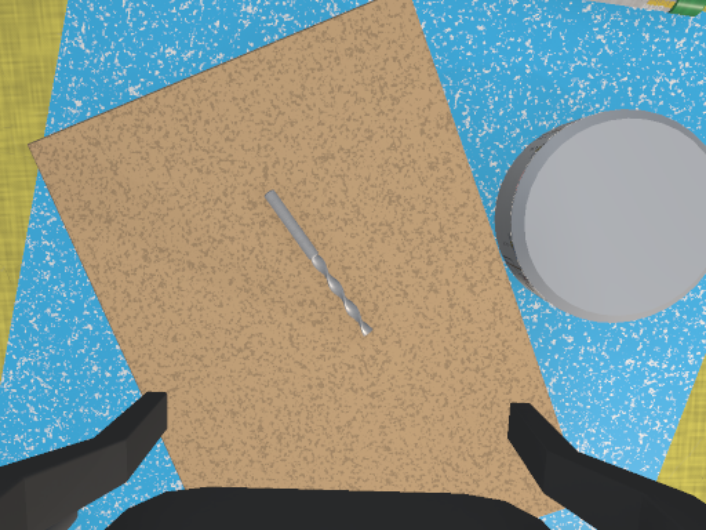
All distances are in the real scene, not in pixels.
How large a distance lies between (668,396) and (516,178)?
0.444 ft

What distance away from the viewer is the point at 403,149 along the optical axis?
0.179 meters

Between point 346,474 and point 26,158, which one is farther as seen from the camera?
point 26,158

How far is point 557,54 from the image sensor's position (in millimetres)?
225

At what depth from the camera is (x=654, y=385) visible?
245 millimetres

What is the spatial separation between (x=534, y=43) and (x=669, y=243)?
102 mm

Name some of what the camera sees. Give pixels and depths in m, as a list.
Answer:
- can [607, 216]: 0.200 m
- box [265, 304]: 0.188 m

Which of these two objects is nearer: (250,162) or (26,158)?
(250,162)

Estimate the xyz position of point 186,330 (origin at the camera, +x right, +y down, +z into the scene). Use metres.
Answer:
(-0.062, 0.024, 0.190)

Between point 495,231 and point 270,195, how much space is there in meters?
0.108

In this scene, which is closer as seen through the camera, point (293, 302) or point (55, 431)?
point (293, 302)

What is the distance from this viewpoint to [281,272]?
0.611 feet

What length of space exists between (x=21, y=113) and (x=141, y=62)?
6.1 centimetres

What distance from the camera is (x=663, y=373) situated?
24.4 centimetres

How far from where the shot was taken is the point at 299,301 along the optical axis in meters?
0.188

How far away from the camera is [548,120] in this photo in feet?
0.751

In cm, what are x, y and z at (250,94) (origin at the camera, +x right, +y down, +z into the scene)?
(-3.6, -5.9, 17.8)

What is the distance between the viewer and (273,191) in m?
0.179
